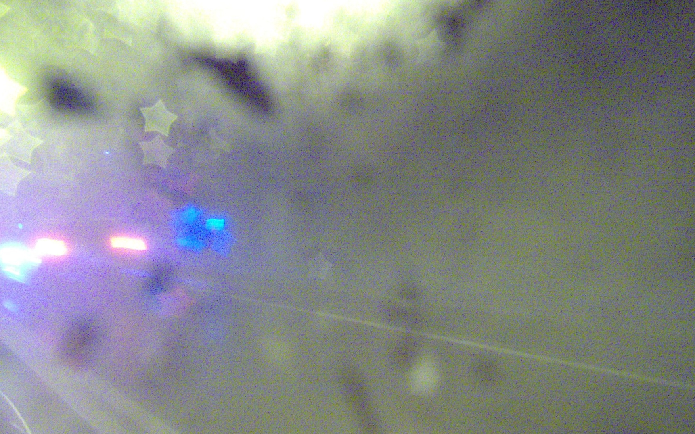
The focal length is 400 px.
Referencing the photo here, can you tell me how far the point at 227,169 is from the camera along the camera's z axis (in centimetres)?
1124

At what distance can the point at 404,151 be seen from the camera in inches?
298

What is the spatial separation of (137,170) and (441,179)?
1241cm

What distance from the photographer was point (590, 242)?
5.60 m

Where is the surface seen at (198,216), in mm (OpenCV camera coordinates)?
(-4586, -10, 12321)

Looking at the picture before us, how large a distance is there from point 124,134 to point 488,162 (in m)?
13.0

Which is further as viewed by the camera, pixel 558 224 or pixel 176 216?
pixel 176 216

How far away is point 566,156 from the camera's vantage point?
582cm

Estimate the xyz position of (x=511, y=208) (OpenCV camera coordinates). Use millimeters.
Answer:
(2554, -129, 6347)

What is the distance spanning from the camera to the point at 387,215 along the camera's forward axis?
306 inches

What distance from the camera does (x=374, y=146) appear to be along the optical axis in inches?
311

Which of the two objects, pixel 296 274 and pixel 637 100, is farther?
pixel 296 274

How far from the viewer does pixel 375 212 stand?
26.2ft

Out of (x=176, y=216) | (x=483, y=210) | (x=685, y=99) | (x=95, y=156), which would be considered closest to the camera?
(x=685, y=99)

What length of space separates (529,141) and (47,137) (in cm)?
1785

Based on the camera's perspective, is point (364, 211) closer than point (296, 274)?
Yes

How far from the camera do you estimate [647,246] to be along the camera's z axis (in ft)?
17.1

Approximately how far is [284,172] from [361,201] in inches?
96.0

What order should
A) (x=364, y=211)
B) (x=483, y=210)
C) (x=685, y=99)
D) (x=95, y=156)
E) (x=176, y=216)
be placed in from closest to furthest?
(x=685, y=99) → (x=483, y=210) → (x=364, y=211) → (x=176, y=216) → (x=95, y=156)

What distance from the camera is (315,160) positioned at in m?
9.05

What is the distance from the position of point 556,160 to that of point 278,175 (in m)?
6.21

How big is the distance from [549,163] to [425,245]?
7.79 ft

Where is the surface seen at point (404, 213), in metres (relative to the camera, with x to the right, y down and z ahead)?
(1.07, -0.05, 7.58)
